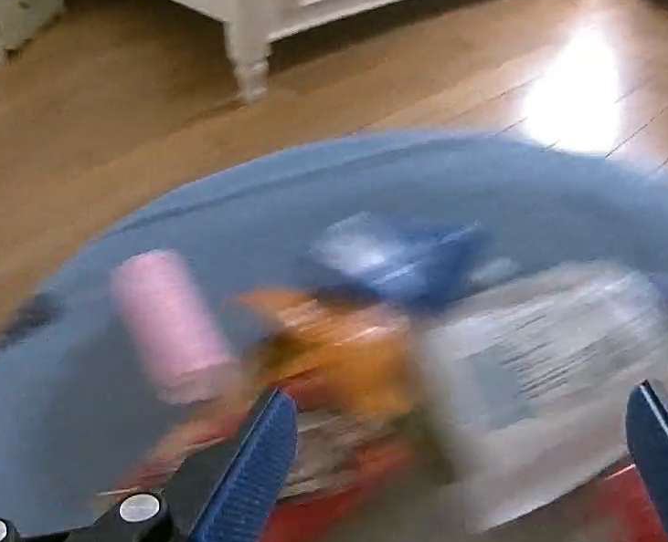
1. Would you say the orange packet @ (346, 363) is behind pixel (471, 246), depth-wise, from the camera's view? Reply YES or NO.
NO
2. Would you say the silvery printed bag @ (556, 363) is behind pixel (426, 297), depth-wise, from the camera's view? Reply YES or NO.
NO
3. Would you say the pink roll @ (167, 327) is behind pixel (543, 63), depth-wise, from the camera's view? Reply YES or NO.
NO
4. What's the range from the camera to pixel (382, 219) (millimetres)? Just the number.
308
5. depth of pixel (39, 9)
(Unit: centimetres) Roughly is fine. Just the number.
215
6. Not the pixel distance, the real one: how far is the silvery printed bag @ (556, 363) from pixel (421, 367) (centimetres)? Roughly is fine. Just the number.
5
